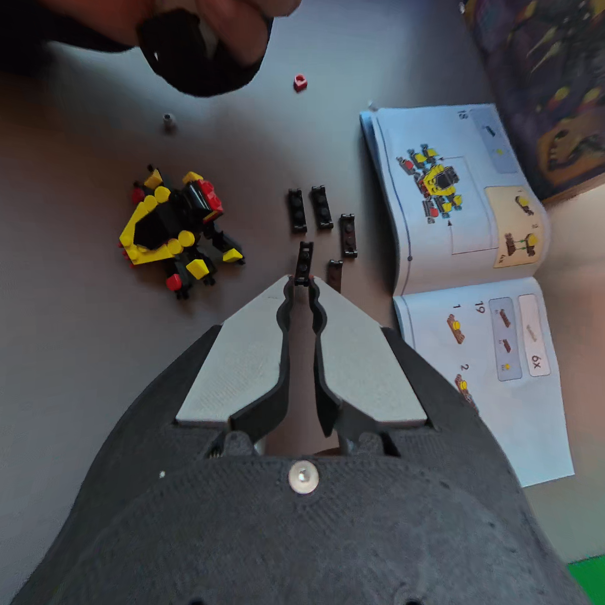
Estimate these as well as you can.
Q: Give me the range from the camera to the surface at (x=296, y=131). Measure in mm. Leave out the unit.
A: 168
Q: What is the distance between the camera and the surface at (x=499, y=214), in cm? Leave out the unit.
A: 15.8
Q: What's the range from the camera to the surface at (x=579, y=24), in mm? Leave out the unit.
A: 134
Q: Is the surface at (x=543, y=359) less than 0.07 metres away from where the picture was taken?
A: No
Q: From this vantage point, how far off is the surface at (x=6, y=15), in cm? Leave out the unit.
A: 11.1
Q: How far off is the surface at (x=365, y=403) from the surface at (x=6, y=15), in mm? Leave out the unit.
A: 216
